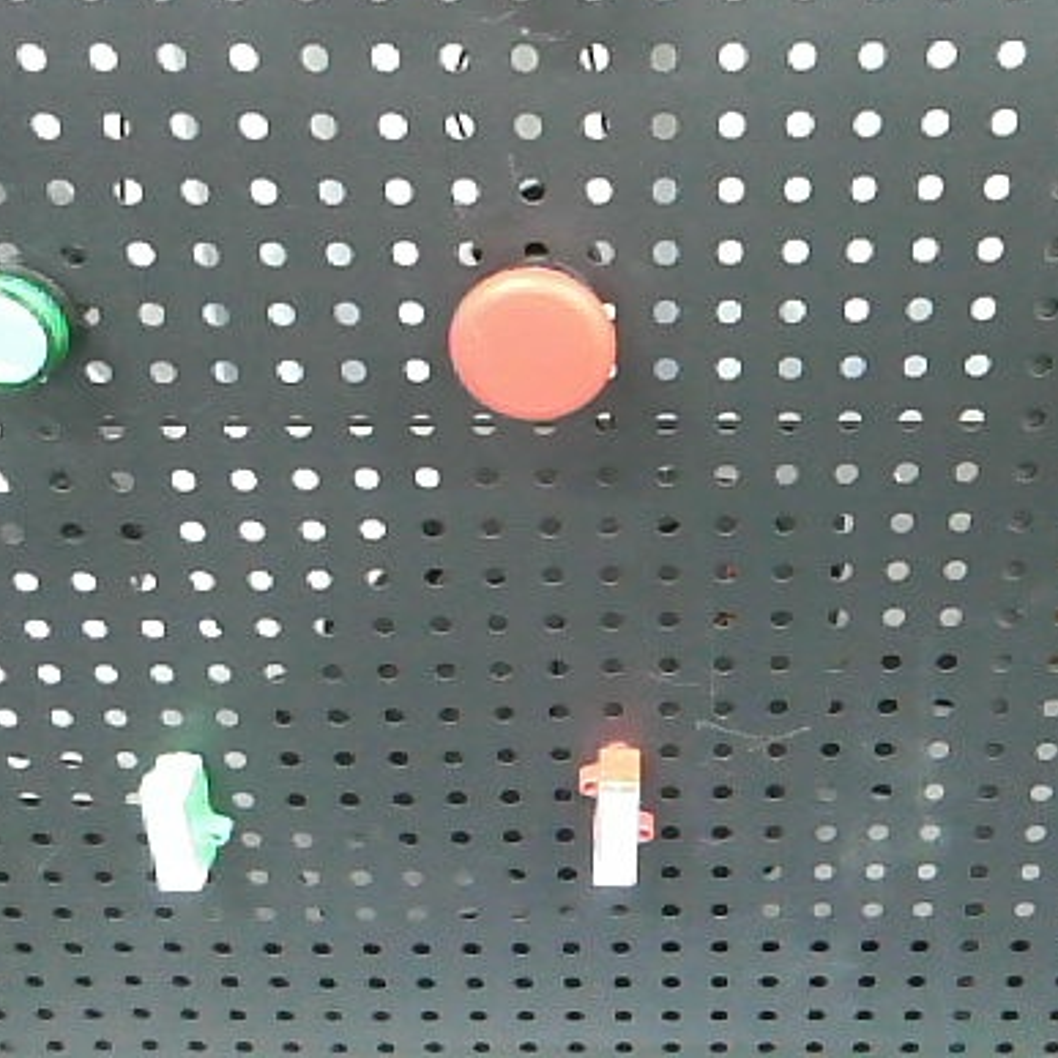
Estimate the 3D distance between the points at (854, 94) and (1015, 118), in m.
0.039
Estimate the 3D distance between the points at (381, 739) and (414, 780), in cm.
1.7
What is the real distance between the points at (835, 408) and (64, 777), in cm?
25.5
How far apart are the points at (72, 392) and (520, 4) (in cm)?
15.4
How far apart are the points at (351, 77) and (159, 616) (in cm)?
16.5
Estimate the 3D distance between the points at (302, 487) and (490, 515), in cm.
5.0
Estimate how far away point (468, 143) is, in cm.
31.5
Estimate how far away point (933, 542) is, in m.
0.364
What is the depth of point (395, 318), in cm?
33.2
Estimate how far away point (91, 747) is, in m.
0.395
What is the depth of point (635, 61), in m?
0.306
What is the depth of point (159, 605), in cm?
37.2
